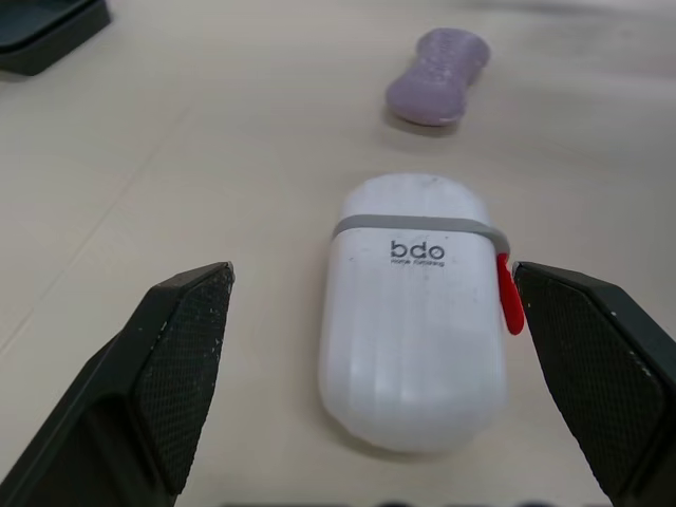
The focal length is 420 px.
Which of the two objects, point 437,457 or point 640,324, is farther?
point 437,457

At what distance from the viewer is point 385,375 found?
0.12 metres

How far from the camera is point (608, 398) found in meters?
0.07

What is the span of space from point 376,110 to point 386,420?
0.19 metres

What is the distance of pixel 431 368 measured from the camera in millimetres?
122

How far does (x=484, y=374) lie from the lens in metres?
0.12

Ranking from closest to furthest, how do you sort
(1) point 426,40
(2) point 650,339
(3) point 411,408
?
(2) point 650,339 → (3) point 411,408 → (1) point 426,40

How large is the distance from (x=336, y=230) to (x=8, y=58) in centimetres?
26.9

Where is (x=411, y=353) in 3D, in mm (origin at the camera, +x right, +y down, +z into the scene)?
(22, 29, 124)

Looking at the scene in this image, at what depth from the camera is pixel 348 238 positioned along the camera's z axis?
0.494ft

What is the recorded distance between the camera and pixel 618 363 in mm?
65

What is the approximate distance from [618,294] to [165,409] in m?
0.08

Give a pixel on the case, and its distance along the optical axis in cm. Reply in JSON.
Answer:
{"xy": [414, 303], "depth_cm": 13.3}

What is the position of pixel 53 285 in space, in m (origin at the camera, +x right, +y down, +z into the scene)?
(-0.128, 0.013, 0.183)

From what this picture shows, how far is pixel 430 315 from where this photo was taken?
13.0 centimetres

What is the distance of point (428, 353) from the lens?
0.407ft

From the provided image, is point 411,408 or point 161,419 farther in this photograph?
point 411,408

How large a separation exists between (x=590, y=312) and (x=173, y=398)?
7.3cm
